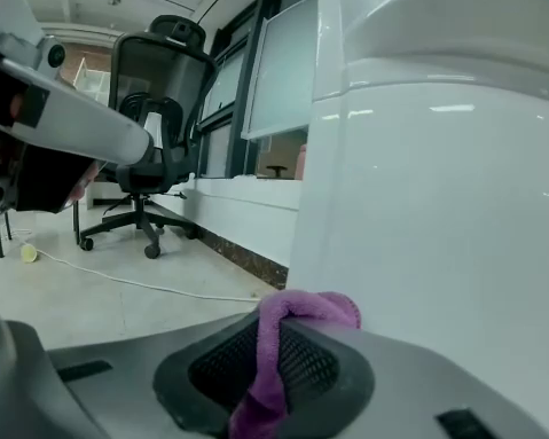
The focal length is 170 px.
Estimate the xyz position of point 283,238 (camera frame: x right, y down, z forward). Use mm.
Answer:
(30, 64, 563)

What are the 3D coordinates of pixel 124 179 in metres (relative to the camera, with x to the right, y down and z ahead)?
(-0.602, -0.166, 0.559)

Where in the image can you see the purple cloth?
(268,366)

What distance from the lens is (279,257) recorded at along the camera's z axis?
574 mm

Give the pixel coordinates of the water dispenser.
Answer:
(478,189)

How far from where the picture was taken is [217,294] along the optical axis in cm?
50.2

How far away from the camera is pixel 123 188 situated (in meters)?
0.578

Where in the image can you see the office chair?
[153,154]

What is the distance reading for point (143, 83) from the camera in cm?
54.3

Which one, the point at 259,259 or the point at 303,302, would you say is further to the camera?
the point at 259,259

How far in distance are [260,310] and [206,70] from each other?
41.15 inches

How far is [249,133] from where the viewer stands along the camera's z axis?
122.4 cm

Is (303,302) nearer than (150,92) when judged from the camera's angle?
Yes

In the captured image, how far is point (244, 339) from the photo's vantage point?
7.9 centimetres

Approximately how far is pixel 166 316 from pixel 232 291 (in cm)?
21.6

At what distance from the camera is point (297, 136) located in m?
1.062

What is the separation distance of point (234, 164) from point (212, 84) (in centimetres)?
57.9

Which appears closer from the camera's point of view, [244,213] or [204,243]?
[244,213]

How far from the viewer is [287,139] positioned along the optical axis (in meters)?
1.114

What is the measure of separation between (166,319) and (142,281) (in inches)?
8.87
